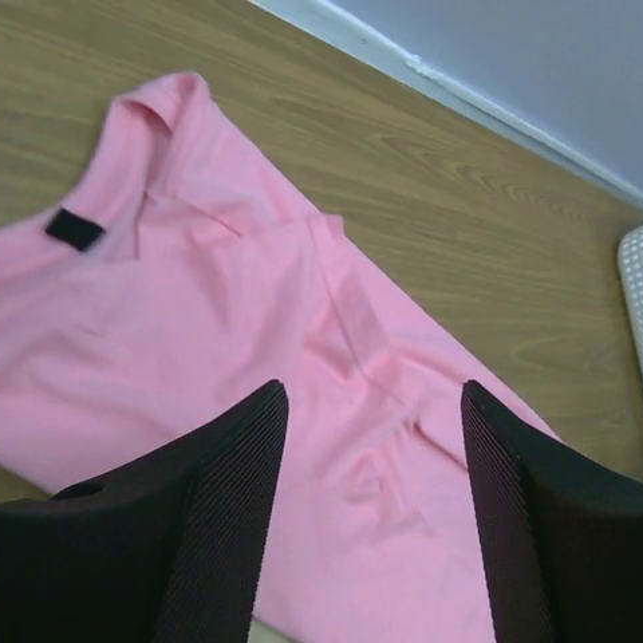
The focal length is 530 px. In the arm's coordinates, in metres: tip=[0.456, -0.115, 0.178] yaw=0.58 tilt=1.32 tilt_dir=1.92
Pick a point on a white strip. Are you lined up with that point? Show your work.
White strip: pixel (319, 30)
Spot straight below the gripper: (172, 441)
Offset right in the image ≈ 0.066 m
Offset up in the image ≈ 0.320 m
Image right, in the arm's axes = (cos(yaw), sin(yaw)) = (cos(0.58), sin(0.58)) = (0.836, 0.548)
Image up, in the arm's axes = (-sin(yaw), cos(yaw)) = (-0.548, 0.836)
Move = offset right × image right + offset up × image up = 0.066 × (0.836, 0.548) + 0.320 × (-0.548, 0.836) = (-0.120, 0.304) m
Goal = tip + move = (0.456, -0.115) + (-0.120, 0.304) = (0.336, 0.189) m
Length of the move = √((-0.120)² + 0.304²) = 0.327 m
Lined up (within 0.02 m)? 0.327 ≥ 0.02, so no
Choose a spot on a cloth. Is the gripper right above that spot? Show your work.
Cloth: pixel (216, 287)
Spot straight below the gripper: (172, 441)
Offset right in the image ≈ 0.010 m
Offset up in the image ≈ 0.085 m
Image right, in the arm's axes = (cos(yaw), sin(yaw)) = (cos(0.58), sin(0.58)) = (0.836, 0.548)
Image up, in the arm's axes = (-sin(yaw), cos(yaw)) = (-0.548, 0.836)
Move = offset right × image right + offset up × image up = 0.010 × (0.836, 0.548) + 0.085 × (-0.548, 0.836) = (-0.038, 0.077) m
Goal = tip + move = (0.456, -0.115) + (-0.038, 0.077) = (0.418, -0.038) m
Length of the move = √((-0.038)² + 0.077²) = 0.086 m
Lined up (within 0.02 m)? 0.086 ≥ 0.02, so no
